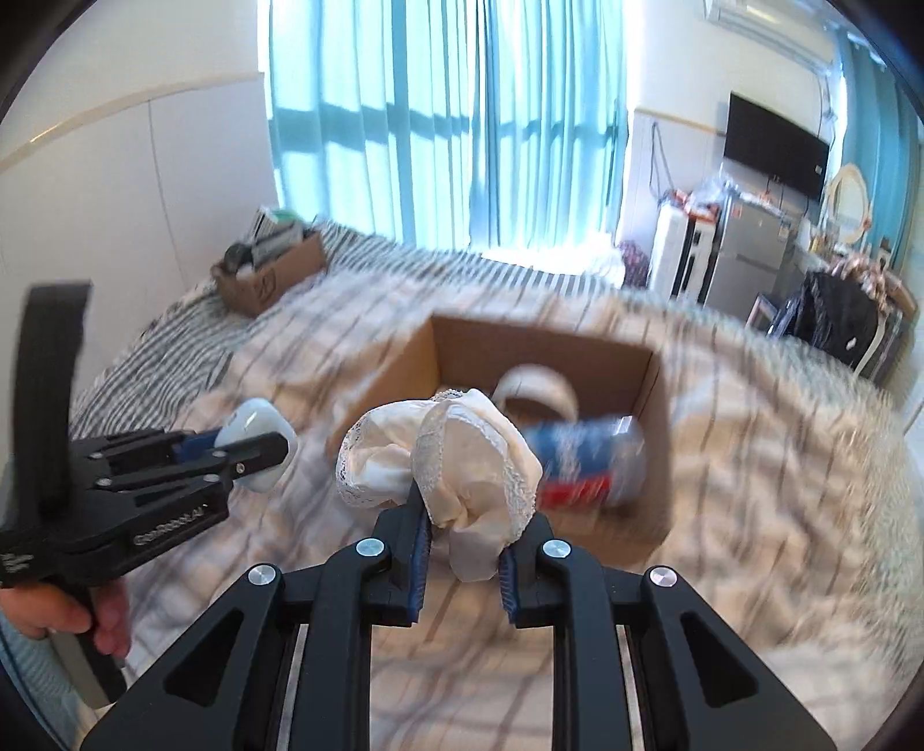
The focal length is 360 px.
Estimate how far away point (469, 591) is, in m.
0.237
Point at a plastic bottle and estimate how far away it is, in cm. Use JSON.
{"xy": [592, 463], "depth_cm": 21.9}
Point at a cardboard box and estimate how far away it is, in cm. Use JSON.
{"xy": [457, 353], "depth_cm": 35.6}
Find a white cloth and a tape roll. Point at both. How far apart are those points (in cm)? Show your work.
White cloth: at (476, 473), depth ≈ 9.3 cm
Tape roll: at (537, 384), depth ≈ 29.1 cm
Gap in the image plane ≈ 6.4 cm
Depth gap = 29.1 − 9.3 = 19.8 cm
Total distance = √(gap in the image plane² + depth gap²) = √(6.4² + 19.8²) = 20.8 cm
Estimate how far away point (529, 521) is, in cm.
9.2
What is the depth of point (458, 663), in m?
0.184
